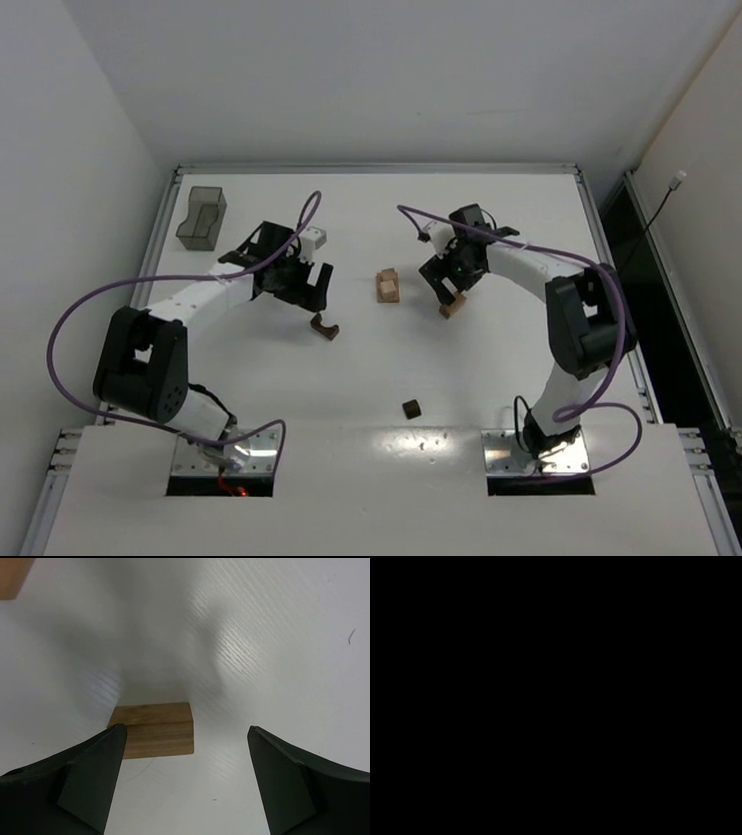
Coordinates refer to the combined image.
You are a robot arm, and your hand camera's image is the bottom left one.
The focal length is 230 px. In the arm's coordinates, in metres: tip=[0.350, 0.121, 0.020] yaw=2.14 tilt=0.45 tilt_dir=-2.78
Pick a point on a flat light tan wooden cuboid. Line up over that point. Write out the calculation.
Flat light tan wooden cuboid: pixel (153, 730)
Spot straight below the gripper: (183, 725)
Gap right in the picture ≈ -0.020 m
Gap up in the picture ≈ -0.002 m
Picture right, in the arm's axes = (cos(yaw), sin(yaw)) = (cos(2.14), sin(2.14)) = (-0.539, 0.842)
Picture up, in the arm's axes = (-sin(yaw), cos(yaw)) = (-0.842, -0.539)
Move = gap right · picture right + gap up · picture up = -0.020 · (-0.539, 0.842) + (-0.002) · (-0.842, -0.539) = (0.012, -0.016) m
Target = tip + move = (0.350, 0.121) + (0.012, -0.016) = (0.362, 0.105) m
Distance to move = √(0.012² + (-0.016)²) = 0.02000 m
Already lined up (within 0.02 m)? 0.02000 ≥ 0.02, so no
